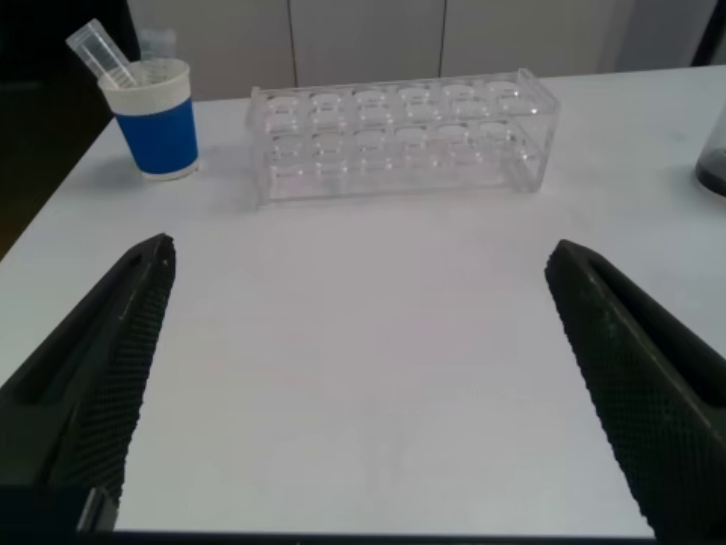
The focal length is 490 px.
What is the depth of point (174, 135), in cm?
43.2
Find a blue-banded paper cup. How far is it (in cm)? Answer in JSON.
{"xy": [150, 108], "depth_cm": 40.8}
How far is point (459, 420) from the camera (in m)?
0.249
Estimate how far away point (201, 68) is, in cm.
121.4
